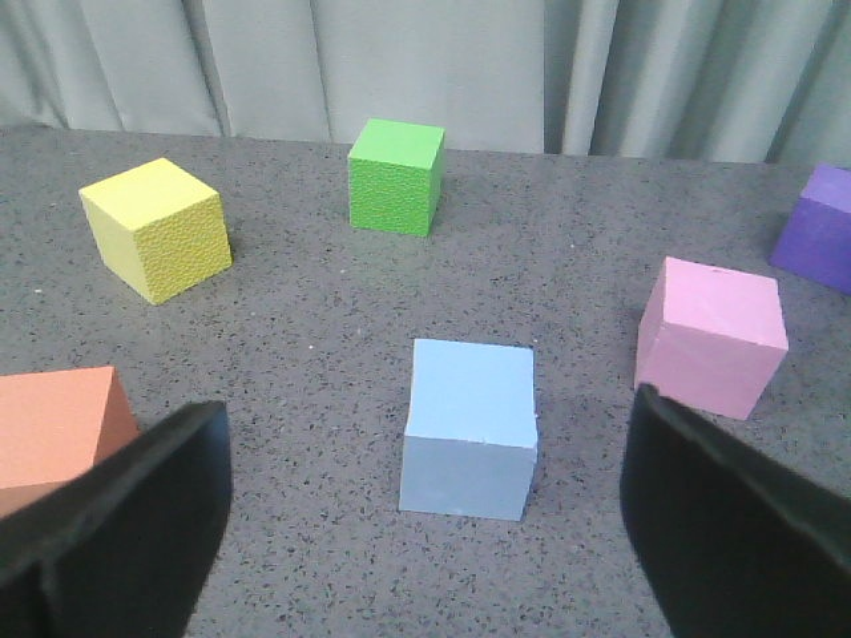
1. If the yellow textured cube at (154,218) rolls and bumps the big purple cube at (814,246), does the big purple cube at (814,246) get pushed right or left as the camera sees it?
Right.
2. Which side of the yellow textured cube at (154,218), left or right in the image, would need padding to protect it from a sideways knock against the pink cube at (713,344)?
Right.
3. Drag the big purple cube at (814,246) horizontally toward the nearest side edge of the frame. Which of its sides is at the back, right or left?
Left.
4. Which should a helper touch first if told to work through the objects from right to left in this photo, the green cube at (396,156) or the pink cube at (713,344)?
The pink cube.
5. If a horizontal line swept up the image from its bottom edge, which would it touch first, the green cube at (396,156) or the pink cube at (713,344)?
The pink cube.
